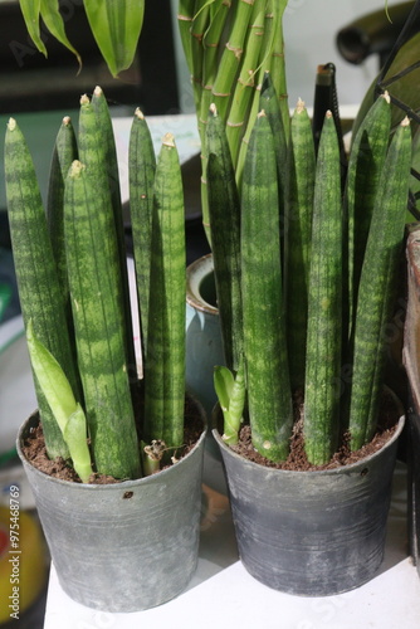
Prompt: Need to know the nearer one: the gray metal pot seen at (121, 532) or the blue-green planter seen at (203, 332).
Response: The gray metal pot

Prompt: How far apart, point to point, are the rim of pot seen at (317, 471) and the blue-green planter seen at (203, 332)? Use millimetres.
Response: 166 mm

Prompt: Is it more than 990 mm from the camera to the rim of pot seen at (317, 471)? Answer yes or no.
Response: No

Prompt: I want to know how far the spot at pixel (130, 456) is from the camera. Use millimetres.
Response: 735 mm

